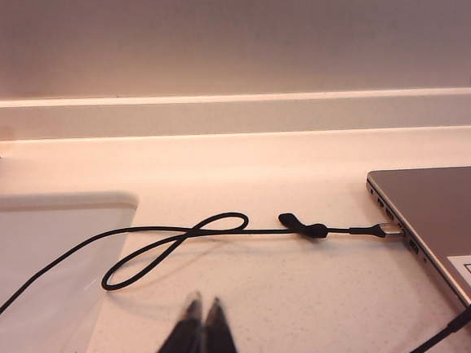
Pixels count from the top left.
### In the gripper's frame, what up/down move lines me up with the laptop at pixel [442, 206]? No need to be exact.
Down: 0.10 meters.

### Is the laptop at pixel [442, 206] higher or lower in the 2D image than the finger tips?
Higher.

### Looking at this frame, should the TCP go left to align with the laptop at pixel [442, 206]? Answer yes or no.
No.

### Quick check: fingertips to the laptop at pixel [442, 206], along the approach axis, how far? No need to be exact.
About 0.19 meters.

